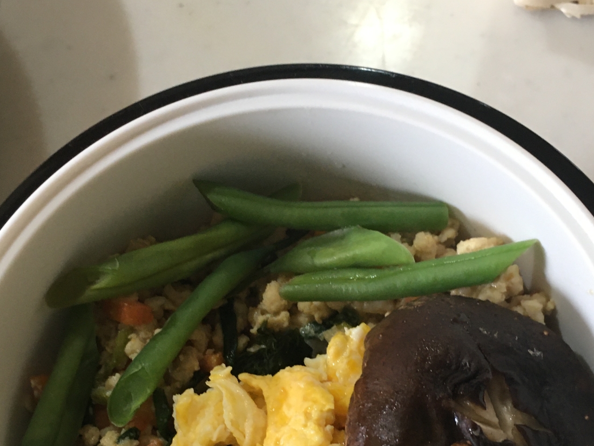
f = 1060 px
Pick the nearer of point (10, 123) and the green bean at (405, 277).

The green bean at (405, 277).

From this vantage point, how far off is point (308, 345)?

~22.3 centimetres.

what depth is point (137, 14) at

~26.3 centimetres.

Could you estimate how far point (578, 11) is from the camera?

~25.1 centimetres.

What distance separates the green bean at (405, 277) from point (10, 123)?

~11.0 centimetres.

